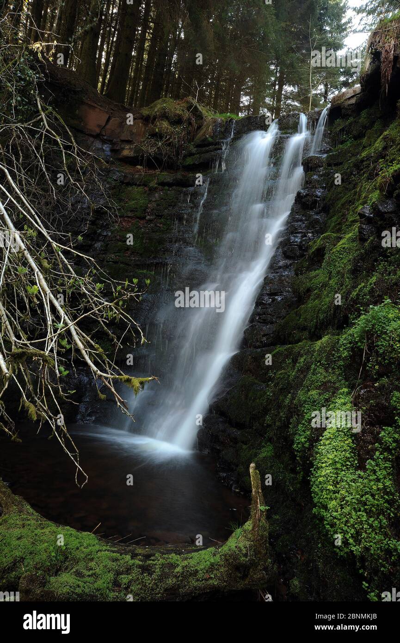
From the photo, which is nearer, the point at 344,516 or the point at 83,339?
the point at 344,516

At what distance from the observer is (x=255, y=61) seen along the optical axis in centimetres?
1388

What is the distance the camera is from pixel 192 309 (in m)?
9.13

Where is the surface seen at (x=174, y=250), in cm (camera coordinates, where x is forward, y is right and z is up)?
(1022, -71, 195)

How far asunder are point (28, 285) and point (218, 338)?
4.94 meters

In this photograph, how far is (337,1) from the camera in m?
18.7

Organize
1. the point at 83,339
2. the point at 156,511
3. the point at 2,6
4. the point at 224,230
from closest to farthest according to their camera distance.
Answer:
the point at 83,339
the point at 156,511
the point at 2,6
the point at 224,230

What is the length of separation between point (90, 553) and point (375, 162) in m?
7.02

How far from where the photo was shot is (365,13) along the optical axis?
16.1 m

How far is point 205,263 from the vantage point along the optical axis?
9805mm

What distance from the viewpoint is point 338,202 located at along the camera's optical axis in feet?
23.2

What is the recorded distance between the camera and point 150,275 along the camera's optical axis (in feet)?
32.6

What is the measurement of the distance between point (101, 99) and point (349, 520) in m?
12.3

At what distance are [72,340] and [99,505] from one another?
2.17 metres

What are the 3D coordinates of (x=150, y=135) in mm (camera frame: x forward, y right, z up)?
(11148, -1456, 5516)

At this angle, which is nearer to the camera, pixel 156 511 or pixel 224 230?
pixel 156 511

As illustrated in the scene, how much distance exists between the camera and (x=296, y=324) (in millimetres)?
5672

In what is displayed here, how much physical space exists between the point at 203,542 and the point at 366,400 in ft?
7.29

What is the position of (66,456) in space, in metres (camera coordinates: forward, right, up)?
(5.87, -2.08, -2.12)

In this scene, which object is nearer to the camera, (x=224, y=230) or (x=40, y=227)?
(x=40, y=227)

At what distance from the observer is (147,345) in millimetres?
9125

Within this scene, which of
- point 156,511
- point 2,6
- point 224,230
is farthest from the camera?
point 224,230

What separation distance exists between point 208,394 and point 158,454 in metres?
1.40
